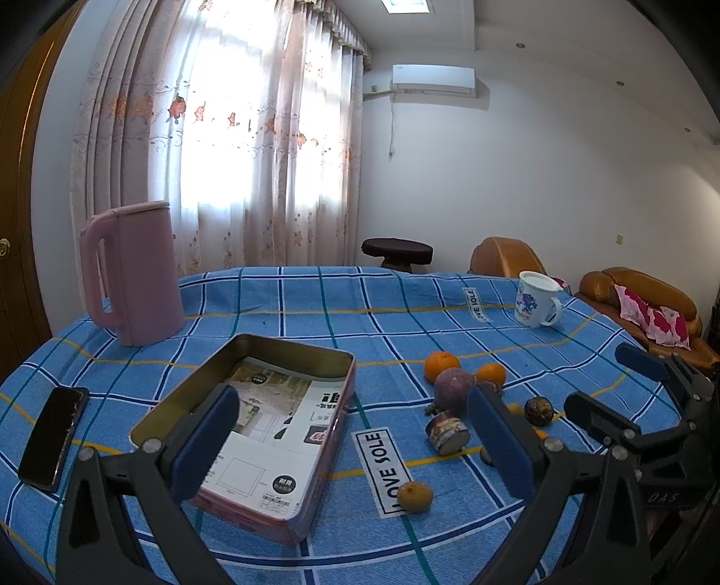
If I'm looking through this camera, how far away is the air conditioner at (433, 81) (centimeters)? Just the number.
182

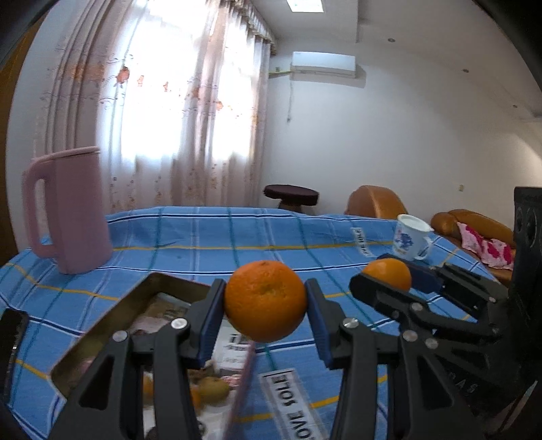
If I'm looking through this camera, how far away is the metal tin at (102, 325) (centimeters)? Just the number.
14

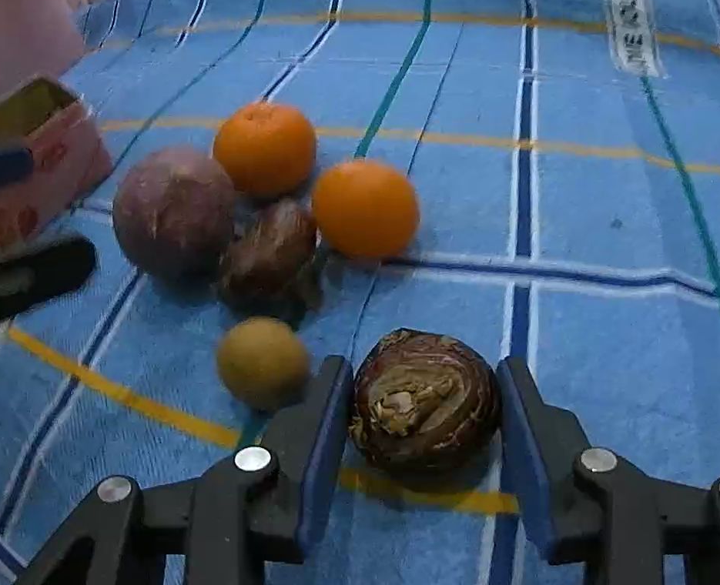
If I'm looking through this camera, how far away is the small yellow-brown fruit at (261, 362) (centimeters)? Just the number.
13

